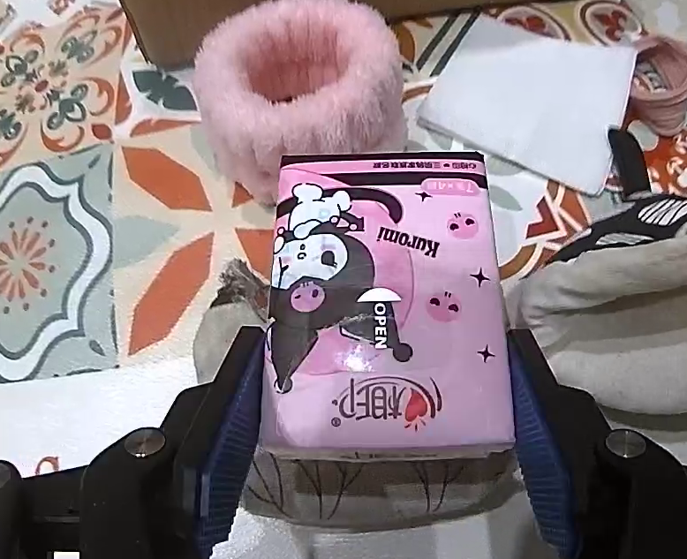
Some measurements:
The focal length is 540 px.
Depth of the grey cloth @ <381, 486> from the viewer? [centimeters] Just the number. 13.8
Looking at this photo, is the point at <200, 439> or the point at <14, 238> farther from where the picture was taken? point at <14, 238>
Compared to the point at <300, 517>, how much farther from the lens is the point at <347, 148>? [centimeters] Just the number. 2.4
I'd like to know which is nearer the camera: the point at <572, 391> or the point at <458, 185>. point at <572, 391>
